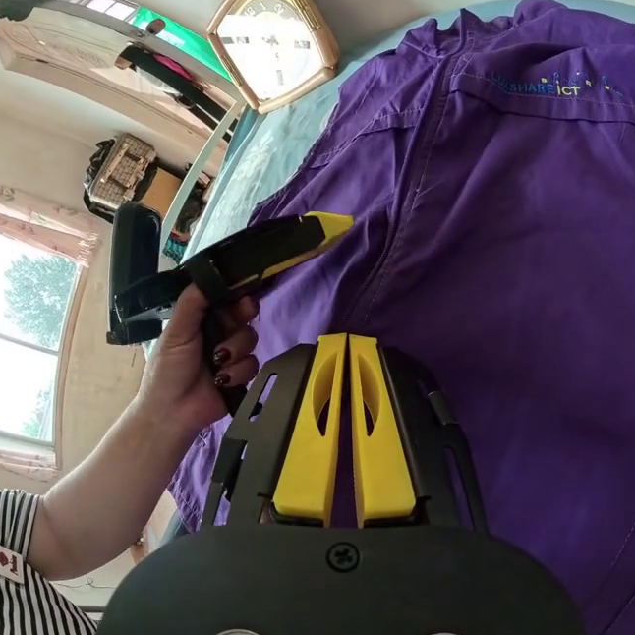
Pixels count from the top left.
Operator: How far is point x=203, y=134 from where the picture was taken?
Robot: 1.657 m
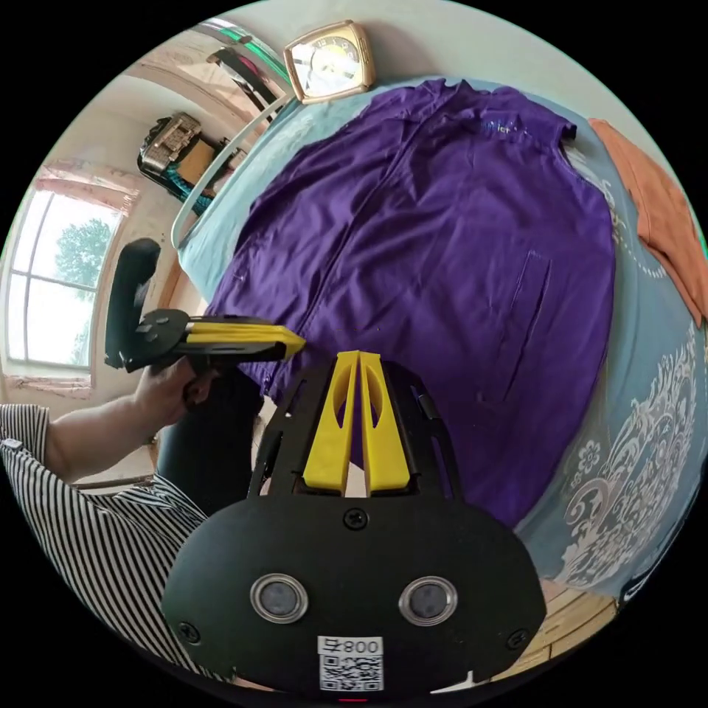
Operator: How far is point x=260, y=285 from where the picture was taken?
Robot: 0.331 m
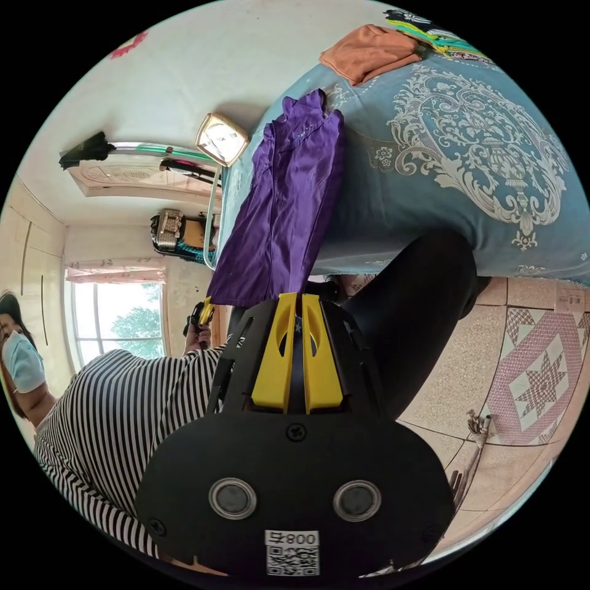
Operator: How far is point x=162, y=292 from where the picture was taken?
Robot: 2.688 m
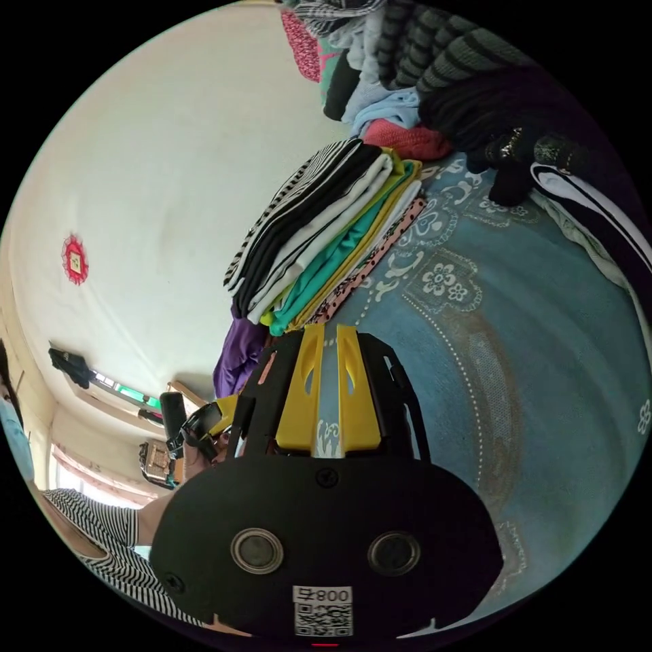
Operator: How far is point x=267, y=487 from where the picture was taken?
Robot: 0.042 m
